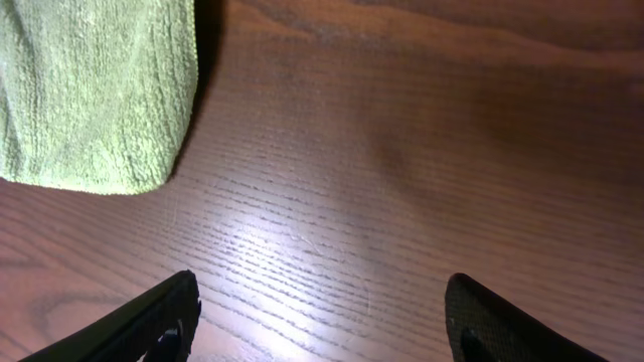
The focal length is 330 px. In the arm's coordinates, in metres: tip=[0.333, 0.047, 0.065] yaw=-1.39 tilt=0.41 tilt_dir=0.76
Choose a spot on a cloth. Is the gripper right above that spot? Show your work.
Cloth: pixel (99, 54)
Where the gripper would land: (354, 234)
Offset right in the picture ≈ -0.156 m
Offset up in the picture ≈ 0.101 m
Picture right, in the arm's axes = (cos(yaw), sin(yaw)) = (cos(-1.39), sin(-1.39)) = (0.180, -0.984)
Picture up, in the arm's axes = (-sin(yaw), cos(yaw)) = (0.984, 0.180)
Move = offset right * picture right + offset up * picture up = -0.156 * (0.180, -0.984) + 0.101 * (0.984, 0.180) = (0.071, 0.172) m
New position = tip + move = (0.333, 0.047) + (0.071, 0.172) = (0.404, 0.219) m
Length of the move = sqrt(0.071^2 + 0.172^2) = 0.186 m
Lined up (within 0.02 m)? 0.186 >= 0.02, so no
